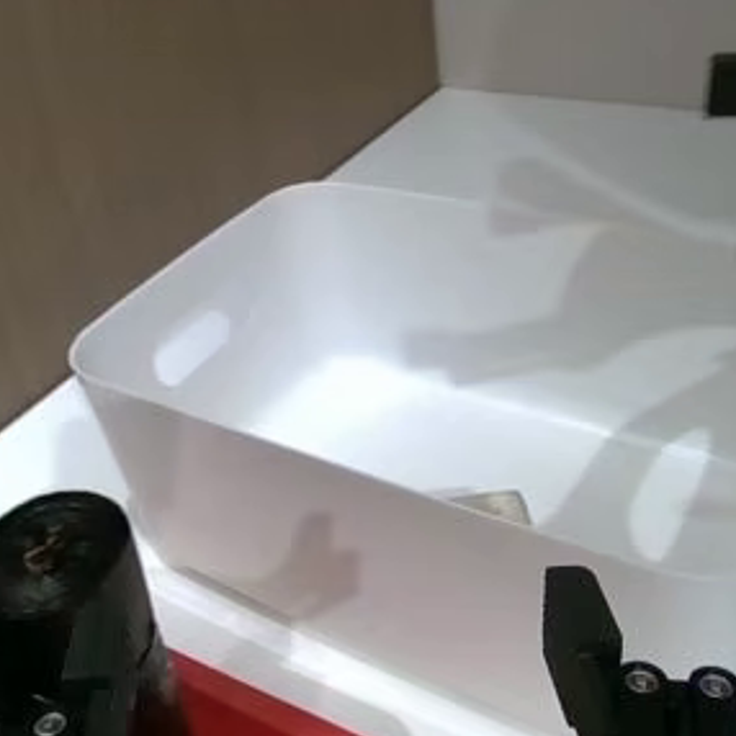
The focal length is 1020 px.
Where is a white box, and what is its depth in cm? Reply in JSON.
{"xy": [361, 356], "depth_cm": 58.4}
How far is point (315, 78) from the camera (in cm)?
78.9
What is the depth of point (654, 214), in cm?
68.7
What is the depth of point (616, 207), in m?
0.705
